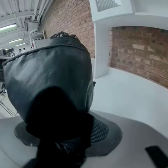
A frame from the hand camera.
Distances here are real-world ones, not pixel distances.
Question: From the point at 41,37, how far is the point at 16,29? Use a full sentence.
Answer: As the crow flies, the point at 41,37 to the point at 16,29 is 230.1cm.

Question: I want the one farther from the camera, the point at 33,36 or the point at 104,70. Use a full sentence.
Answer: Comparing how far the point at 33,36 and the point at 104,70 are from the camera, the farther is the point at 33,36.

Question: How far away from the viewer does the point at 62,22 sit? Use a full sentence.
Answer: The camera is separated from the point at 62,22 by 100.3cm.

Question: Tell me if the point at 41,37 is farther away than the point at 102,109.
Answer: Yes.

